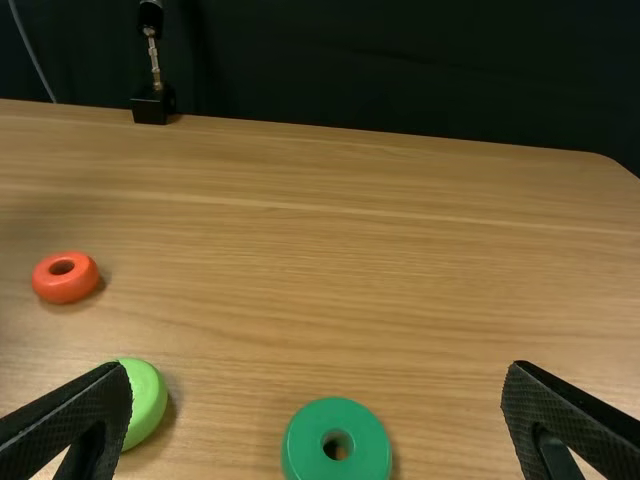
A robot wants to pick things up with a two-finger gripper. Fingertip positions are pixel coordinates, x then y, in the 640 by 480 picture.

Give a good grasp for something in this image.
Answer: [[19, 301], [113, 268]]

